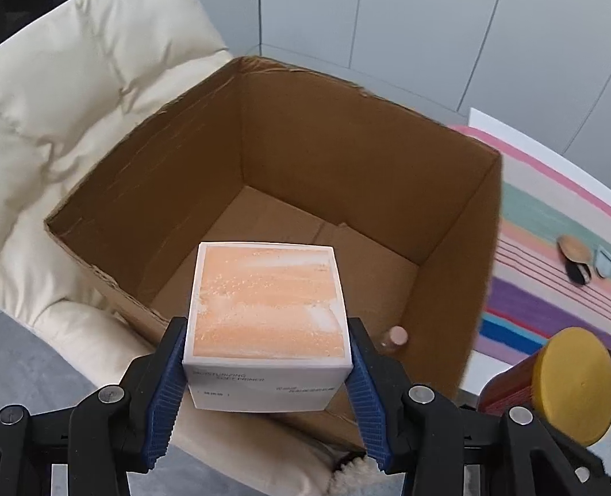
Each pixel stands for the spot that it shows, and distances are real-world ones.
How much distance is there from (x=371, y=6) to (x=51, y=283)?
1.281m

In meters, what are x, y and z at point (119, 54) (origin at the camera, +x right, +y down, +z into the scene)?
(-0.241, -0.260, 0.372)

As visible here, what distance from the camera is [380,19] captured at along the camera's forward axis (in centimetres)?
106.8

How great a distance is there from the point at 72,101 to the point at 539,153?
0.798 metres

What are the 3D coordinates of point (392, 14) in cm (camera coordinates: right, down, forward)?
(33.6, -82.0, 103.0)

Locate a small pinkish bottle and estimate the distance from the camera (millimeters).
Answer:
[395,338], 360 millimeters

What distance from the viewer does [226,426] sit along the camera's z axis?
0.819ft

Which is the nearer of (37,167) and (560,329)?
(37,167)

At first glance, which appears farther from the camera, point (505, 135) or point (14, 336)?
point (14, 336)

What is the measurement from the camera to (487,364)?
0.367 metres

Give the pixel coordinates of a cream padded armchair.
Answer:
[36,126]

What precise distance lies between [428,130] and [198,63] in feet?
1.133

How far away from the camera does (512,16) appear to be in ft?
2.667

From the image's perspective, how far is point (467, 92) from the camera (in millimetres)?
1131

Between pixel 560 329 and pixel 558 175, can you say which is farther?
pixel 558 175

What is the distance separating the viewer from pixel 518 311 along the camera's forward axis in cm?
40.4

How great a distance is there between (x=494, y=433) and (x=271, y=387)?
0.069 m

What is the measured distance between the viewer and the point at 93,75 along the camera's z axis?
350mm

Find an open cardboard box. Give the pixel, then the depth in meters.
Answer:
(174, 154), 0.333 meters

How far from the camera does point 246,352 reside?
0.323 ft
